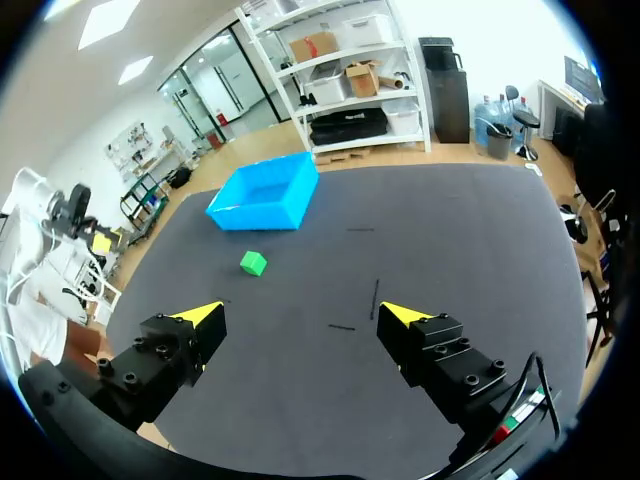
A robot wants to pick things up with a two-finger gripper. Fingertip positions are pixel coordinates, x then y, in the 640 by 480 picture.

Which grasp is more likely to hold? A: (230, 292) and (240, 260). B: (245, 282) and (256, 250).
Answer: B

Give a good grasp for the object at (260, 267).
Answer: [[253, 283], [265, 251]]

